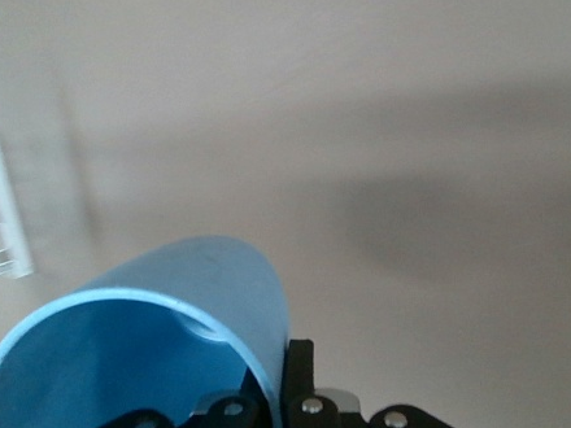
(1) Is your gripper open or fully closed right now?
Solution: My gripper looks partly open, with one finger inside the cup and the other outside, and the cup's wall between them.
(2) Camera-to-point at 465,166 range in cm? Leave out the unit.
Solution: 32.6
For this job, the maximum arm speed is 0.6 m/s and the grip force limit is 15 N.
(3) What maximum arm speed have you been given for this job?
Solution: The maximum arm speed for this job is 0.6 m/s.
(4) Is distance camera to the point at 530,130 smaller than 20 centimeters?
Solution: No.
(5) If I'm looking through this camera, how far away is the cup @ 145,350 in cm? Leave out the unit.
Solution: 20.2
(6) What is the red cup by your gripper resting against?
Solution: The cup is blue, not red.
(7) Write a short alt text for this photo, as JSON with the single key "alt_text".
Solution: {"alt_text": "A blue cup at a black gripper, with a plain pale surface behind it"}
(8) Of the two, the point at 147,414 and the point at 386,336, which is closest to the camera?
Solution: point at 147,414
